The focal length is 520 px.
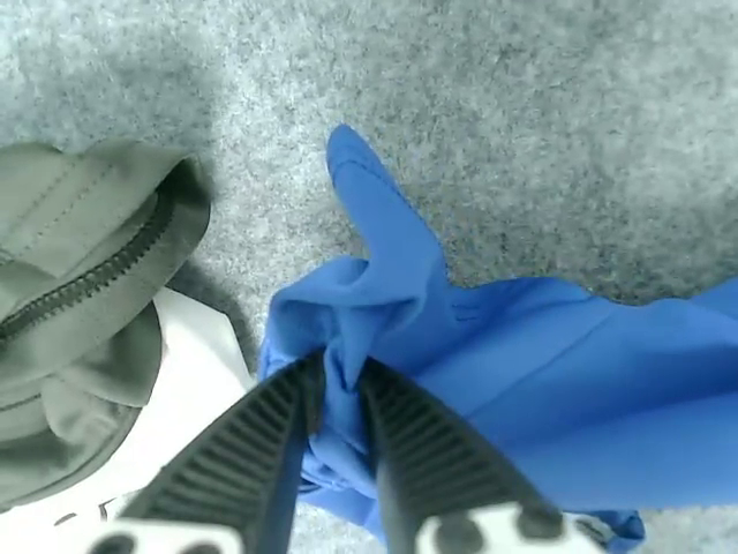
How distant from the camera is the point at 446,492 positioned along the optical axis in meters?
0.086

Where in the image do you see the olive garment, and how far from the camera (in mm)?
(81, 254), 128 mm

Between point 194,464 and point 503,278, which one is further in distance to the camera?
point 503,278

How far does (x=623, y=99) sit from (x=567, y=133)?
20 mm

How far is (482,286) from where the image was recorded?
17.8 cm

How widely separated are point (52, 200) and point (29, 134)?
0.066m

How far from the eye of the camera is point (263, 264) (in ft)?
0.609

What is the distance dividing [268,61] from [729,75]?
148mm

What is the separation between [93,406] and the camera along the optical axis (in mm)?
148

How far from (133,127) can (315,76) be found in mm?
62

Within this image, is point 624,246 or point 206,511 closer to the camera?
point 206,511

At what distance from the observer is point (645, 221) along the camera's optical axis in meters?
0.182

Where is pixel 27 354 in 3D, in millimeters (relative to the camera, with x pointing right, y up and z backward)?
(-88, -20, -135)

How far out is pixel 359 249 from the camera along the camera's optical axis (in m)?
0.185

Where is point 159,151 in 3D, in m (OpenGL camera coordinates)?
(-0.055, 0.034, -0.140)

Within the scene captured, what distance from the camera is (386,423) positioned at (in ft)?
0.355

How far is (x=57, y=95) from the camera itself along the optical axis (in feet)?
0.546

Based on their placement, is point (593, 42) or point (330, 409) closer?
point (330, 409)
